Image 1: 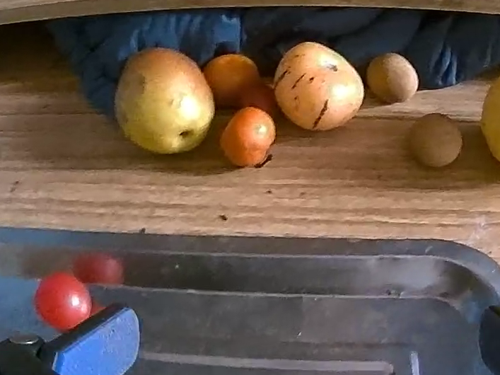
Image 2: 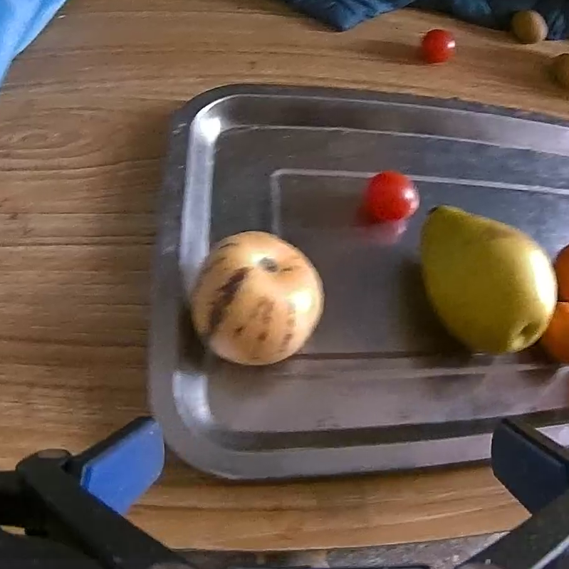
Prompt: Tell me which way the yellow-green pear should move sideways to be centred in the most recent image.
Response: left

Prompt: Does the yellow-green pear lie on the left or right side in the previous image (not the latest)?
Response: left

